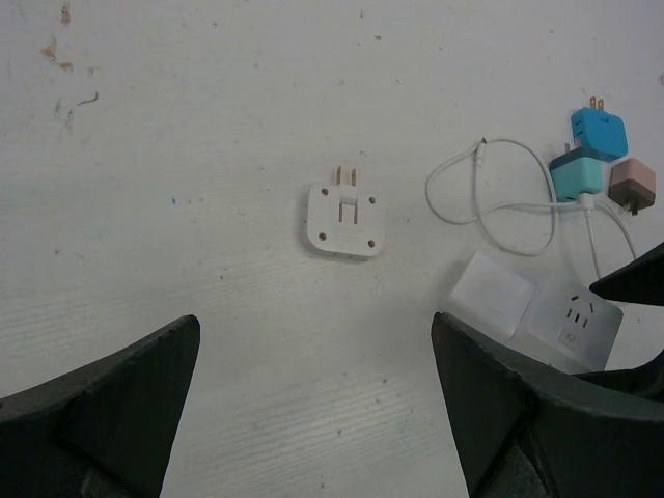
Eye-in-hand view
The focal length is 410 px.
Question: The flat white square adapter is the destination. Which way should the teal plug near (577, 174) be pushed: left or right? Answer in JSON.
Answer: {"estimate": "left"}

Question: hand right of the pink plug near (631, 184)? Answer in JSON.
Answer: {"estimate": false}

Question: If the robot moves its gripper to the right, does the gripper move toward the blue plug near (597, 133)? Answer in JSON.
Answer: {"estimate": true}

